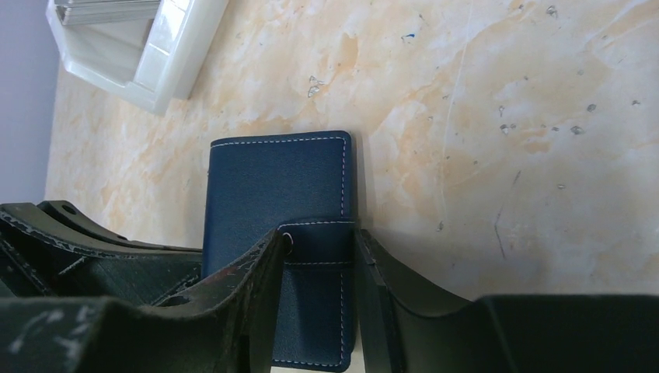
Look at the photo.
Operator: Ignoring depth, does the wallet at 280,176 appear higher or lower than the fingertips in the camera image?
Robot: higher
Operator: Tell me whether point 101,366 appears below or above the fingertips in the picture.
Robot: below
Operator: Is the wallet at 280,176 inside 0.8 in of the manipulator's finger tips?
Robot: no
